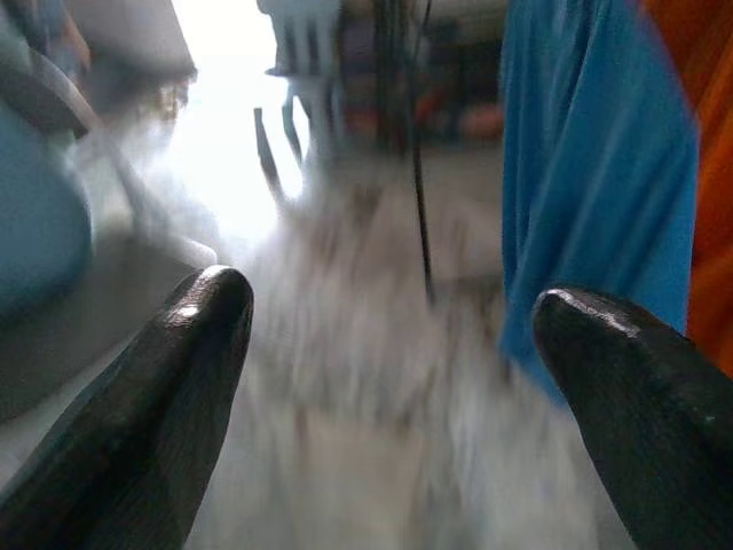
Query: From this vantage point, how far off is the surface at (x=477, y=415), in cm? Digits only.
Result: 88.5
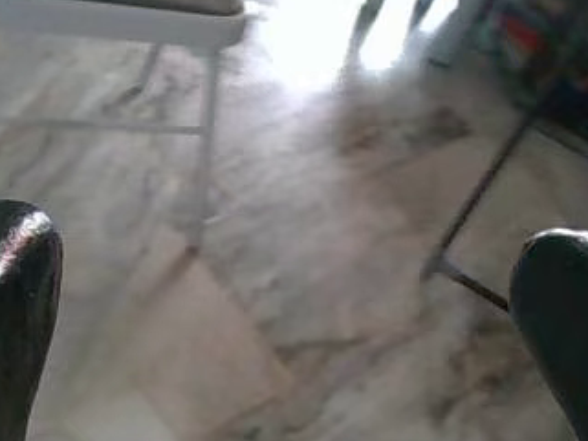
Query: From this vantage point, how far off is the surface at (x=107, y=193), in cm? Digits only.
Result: 114.0
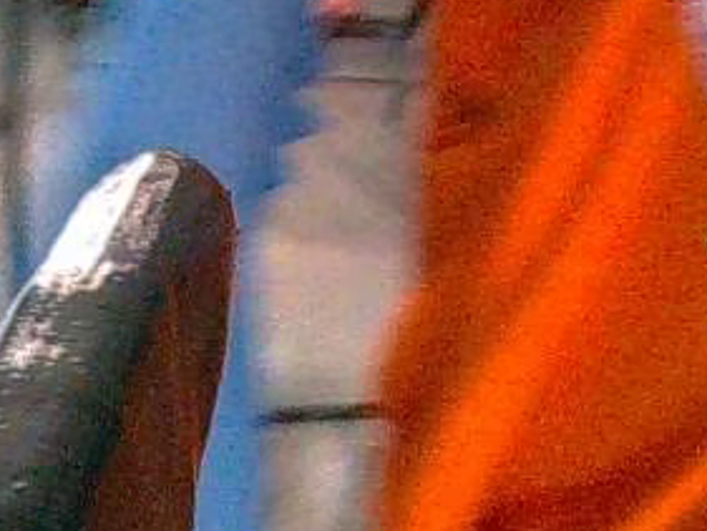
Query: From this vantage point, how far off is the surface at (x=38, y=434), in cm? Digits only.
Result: 6.2
